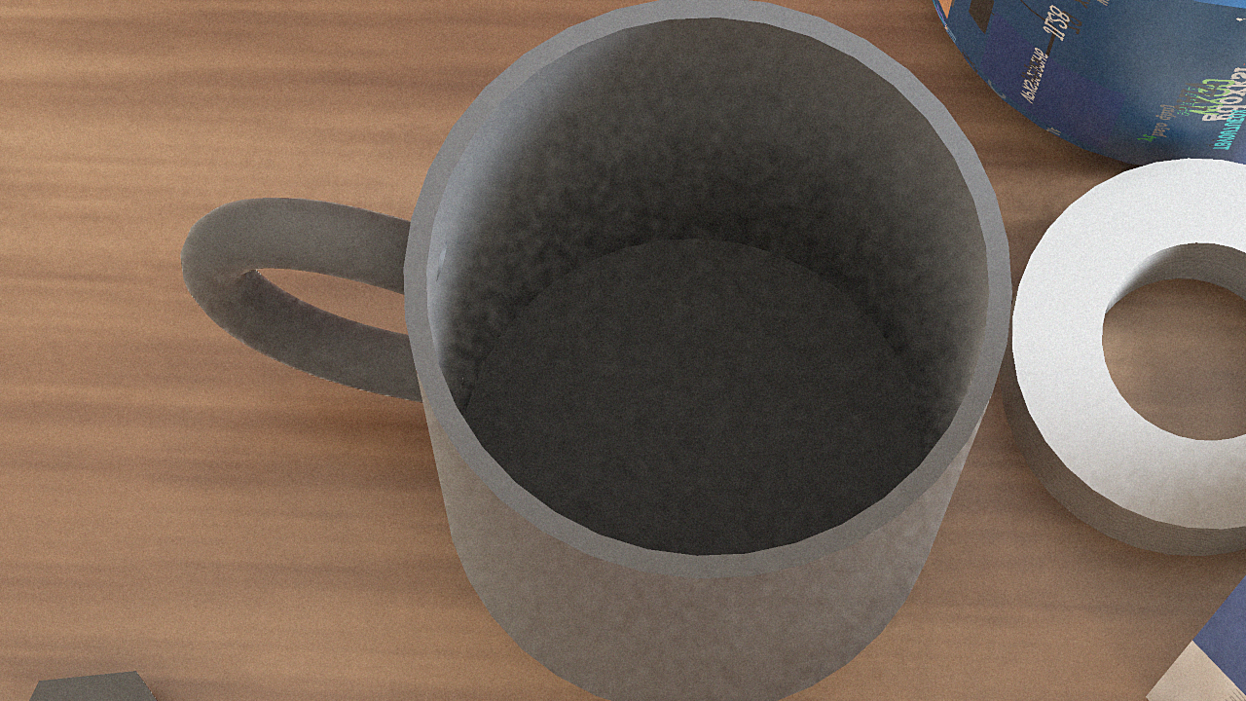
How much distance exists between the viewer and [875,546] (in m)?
0.451

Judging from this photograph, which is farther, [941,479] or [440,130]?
[440,130]

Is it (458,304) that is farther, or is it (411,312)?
(458,304)

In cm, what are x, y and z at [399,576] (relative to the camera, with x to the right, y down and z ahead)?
(-3.5, 3.6, 54.1)

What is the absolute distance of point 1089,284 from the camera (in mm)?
534

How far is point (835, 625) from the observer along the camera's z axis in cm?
49.3

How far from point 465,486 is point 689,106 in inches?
2.75

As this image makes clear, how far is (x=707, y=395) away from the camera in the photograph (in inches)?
21.45

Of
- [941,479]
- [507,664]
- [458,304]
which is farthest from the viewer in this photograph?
[507,664]

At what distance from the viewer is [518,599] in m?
0.499

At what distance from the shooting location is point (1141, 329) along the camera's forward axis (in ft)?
1.811

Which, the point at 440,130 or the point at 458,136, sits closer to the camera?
the point at 458,136

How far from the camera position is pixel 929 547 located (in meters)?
0.518

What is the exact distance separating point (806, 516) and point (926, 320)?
4.3 centimetres

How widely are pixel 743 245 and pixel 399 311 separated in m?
0.056

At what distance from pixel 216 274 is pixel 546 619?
70mm

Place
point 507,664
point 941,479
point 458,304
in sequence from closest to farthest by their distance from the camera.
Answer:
point 941,479
point 458,304
point 507,664

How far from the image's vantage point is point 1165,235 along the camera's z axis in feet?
1.760

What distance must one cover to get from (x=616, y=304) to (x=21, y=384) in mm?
96

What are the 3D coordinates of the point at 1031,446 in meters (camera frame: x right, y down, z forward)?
(0.064, 0.015, 0.538)

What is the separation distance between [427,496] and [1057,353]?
102 millimetres

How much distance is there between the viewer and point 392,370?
0.521m

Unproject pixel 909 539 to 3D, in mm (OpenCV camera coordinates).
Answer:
(39, 26, 470)
